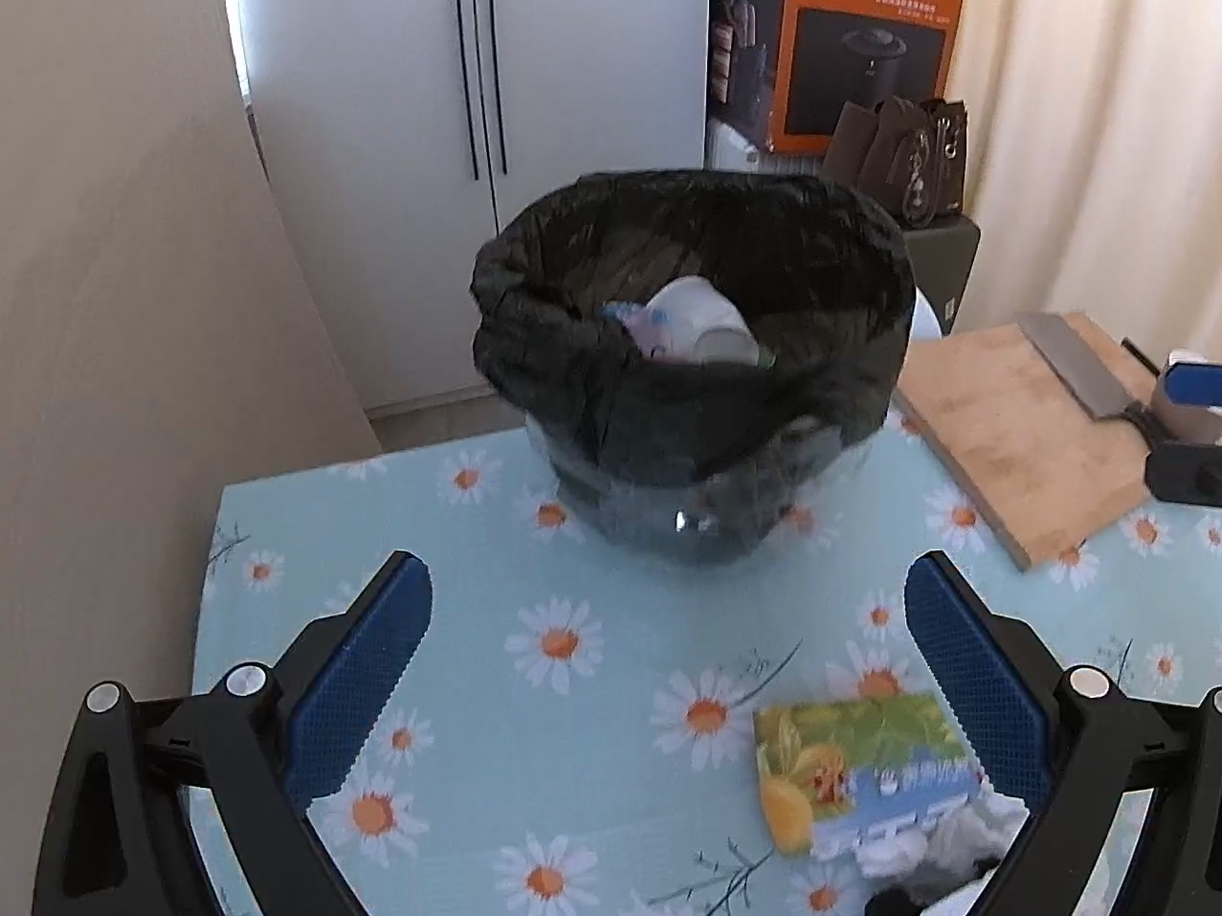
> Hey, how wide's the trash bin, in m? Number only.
0.203
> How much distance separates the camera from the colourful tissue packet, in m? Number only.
0.232
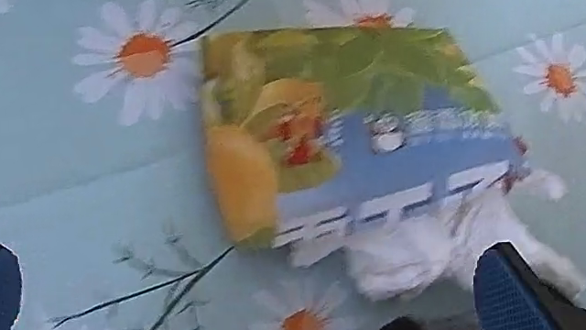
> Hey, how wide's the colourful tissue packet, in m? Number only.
0.106
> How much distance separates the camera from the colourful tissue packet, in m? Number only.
0.187
